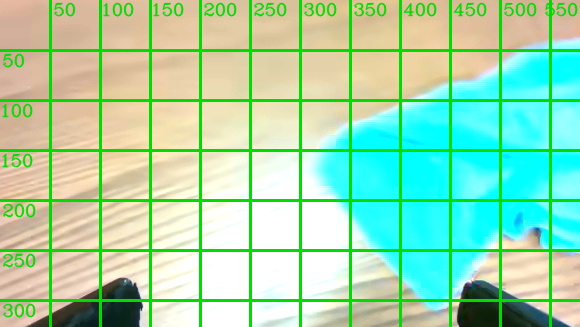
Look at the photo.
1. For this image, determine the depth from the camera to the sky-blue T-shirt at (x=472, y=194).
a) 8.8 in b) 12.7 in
a
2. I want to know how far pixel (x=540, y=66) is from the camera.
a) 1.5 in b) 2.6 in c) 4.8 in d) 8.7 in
d
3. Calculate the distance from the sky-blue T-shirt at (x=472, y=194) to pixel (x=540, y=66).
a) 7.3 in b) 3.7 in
b
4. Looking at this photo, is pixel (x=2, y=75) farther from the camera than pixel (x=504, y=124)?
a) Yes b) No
a
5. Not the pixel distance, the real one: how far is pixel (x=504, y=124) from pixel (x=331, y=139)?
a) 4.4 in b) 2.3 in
a
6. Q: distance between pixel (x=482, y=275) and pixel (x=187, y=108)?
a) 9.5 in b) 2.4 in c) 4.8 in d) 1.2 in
a
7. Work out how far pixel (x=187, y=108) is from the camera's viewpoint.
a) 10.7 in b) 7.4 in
a
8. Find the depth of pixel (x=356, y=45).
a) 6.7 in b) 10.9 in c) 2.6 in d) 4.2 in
b
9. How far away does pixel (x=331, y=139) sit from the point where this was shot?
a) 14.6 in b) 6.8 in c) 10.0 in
c
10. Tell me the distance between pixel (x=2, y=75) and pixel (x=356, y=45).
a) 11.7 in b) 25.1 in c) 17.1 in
a
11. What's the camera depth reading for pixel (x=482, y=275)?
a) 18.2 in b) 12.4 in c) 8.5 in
c
